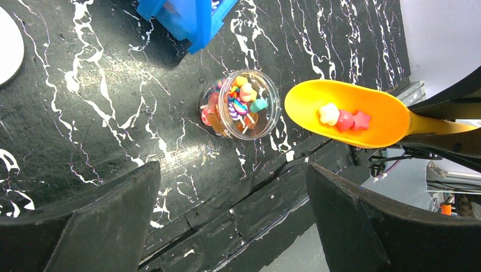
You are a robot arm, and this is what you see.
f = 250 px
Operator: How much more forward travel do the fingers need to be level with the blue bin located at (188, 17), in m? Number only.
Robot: 0.167
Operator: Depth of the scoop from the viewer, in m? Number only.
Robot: 0.243
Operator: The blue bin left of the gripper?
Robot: Yep
